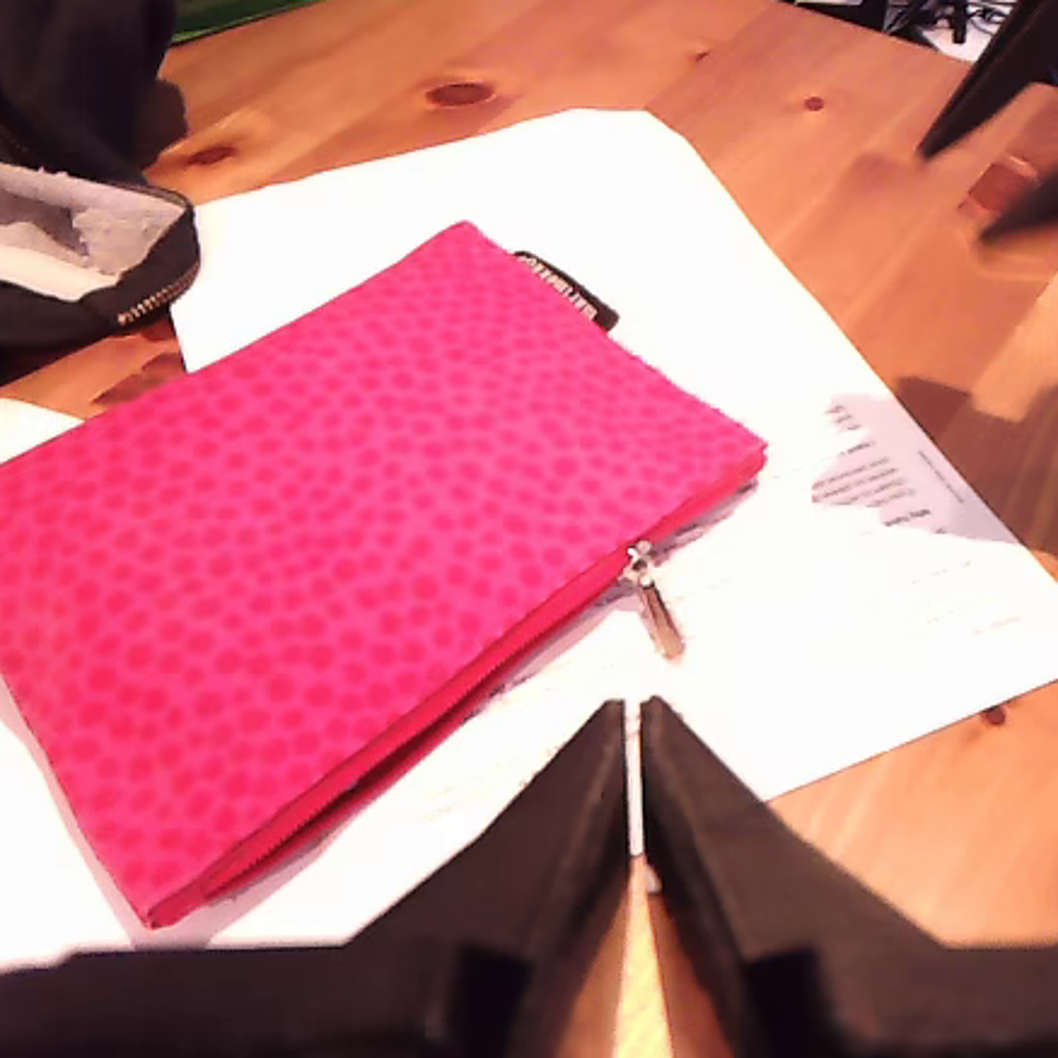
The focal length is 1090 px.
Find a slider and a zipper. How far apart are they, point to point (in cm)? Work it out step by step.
Slider: at (643, 556), depth ≈ 29.6 cm
Zipper: at (462, 689), depth ≈ 26.9 cm
Offset in the image plane ≈ 5.5 cm
Depth offset = 29.6 - 26.9 = 2.7 cm
Straight-line distance = √(offset in the image plane² + depth offset²) = √(5.5² + 2.7²) = 6.1 cm
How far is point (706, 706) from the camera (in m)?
0.289
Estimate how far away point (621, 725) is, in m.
0.124
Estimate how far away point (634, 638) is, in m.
0.301
